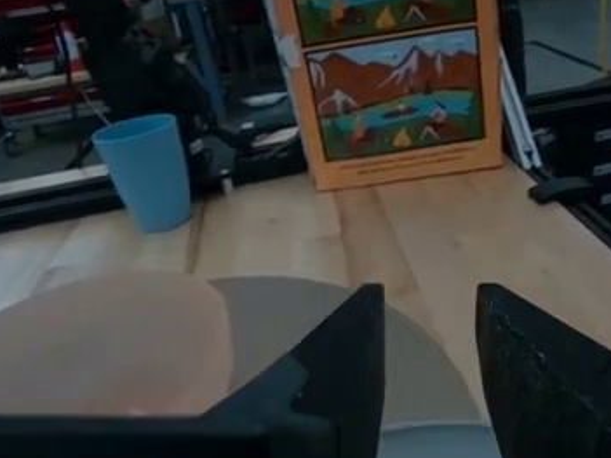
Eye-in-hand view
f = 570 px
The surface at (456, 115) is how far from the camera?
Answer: about 542 mm
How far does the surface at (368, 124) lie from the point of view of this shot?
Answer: about 556 mm
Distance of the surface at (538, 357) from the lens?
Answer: about 71 mm
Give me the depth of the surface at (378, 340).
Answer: about 88 mm
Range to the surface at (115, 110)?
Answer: about 615 mm
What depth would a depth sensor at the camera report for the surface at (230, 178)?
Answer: about 656 mm
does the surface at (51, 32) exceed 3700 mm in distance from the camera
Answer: nope
